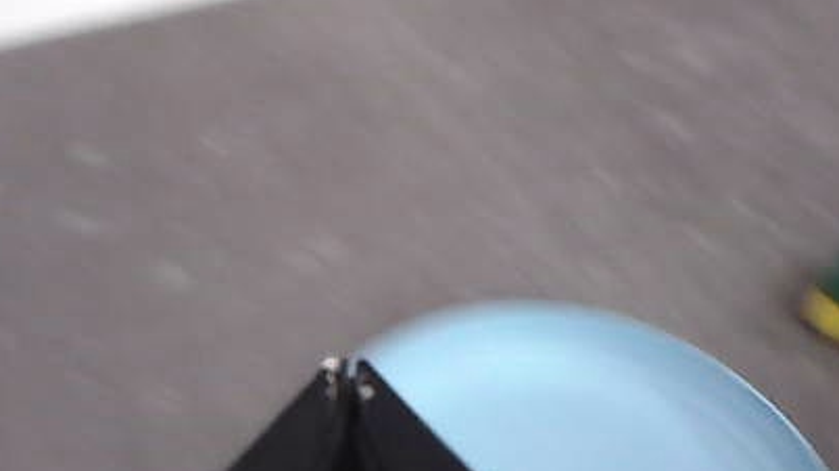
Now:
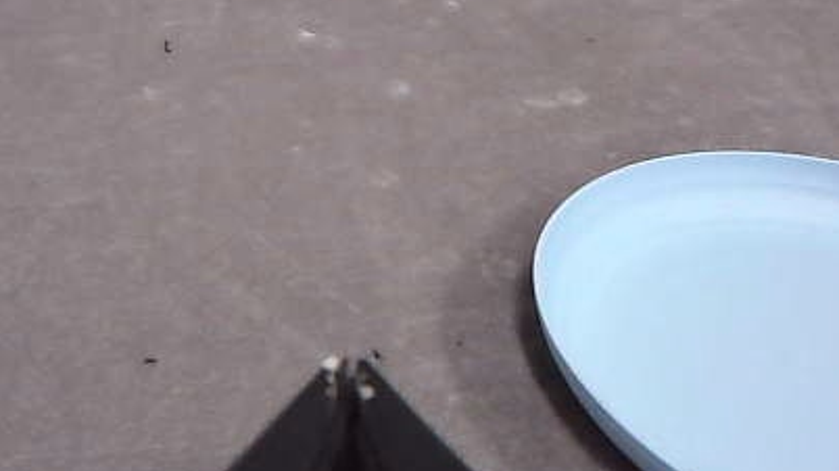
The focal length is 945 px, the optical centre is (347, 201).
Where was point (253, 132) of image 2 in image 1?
[40, 365]
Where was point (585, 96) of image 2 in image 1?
[342, 241]
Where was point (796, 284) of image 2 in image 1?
[518, 429]
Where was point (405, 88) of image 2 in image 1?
[180, 272]
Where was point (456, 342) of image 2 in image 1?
out of view
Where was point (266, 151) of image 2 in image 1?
[53, 386]
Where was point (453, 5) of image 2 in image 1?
[220, 151]
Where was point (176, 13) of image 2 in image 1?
out of view
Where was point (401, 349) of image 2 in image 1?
out of view
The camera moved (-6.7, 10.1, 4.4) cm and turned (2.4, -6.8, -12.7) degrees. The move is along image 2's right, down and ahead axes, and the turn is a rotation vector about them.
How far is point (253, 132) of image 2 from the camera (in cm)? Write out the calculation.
In image 1: (40, 365)
Lens distortion: small
Without the rotation = (40, 365) rotated by (-2.4, 6.8, 12.7) degrees = (126, 342)
Parallax in y = 342 − 132 = 210 px
Pixels from centre = 342 − 201 = 141 px
Depth = (focal length × move down − pixels from centre × move ahead) / parallax = (945 × 10.1 − 141 × 4.4) / 210 = (9544.5 − 620.4) / 210 = 8924.1 / 210 = 42.5 cm
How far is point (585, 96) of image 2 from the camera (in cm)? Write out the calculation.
In image 1: (342, 241)
Lens distortion: small
Without the rotation = (342, 241) rotated by (-2.4, 6.8, 12.7) degrees = (441, 291)
Parallax in y = 291 − 96 = 195 px
Pixels from centre = 291 − 201 = 90 px
Depth = (focal length × move down − pixels from centre × move ahead) / parallax = (945 × 10.1 − 90 × 4.4) / 195 = (9544.5 − 396) / 195 = 9148.5 / 195 = 46.9 cm
